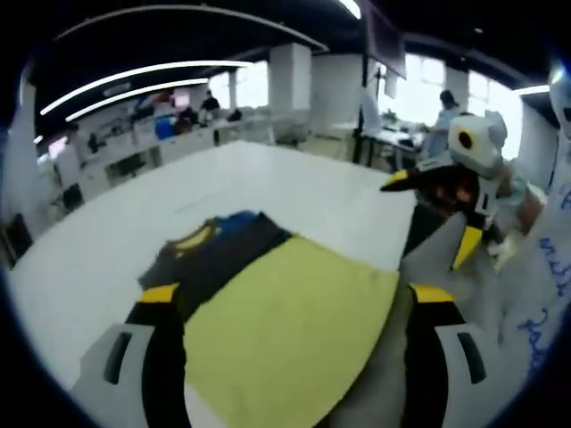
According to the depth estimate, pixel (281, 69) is 3.56 meters from the camera.
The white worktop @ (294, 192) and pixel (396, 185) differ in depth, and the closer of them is pixel (396, 185).
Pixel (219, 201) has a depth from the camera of 0.55 meters.
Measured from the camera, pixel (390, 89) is 1.29 meters away.
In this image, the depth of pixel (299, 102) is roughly 3.97 meters.
